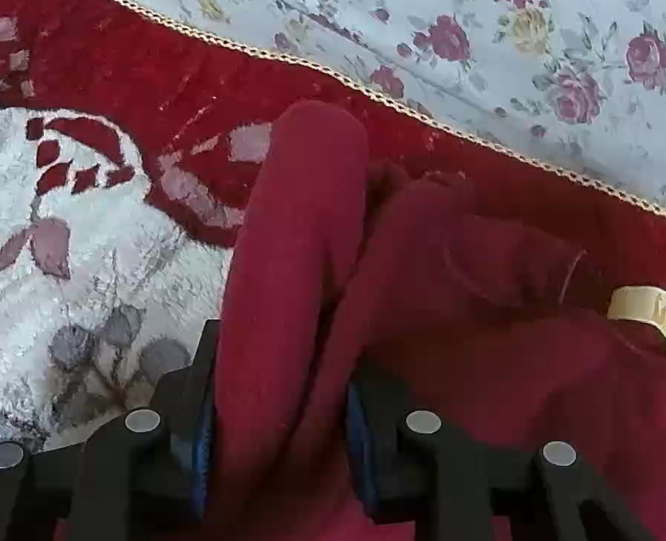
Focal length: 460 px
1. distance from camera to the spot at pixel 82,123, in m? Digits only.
0.282
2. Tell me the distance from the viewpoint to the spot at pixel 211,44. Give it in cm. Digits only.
29.3
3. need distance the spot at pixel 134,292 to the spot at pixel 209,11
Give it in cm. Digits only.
21.3
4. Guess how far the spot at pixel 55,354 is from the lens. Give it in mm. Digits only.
184
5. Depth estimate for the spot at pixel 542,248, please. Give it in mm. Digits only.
188
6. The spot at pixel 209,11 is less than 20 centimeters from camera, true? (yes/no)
no
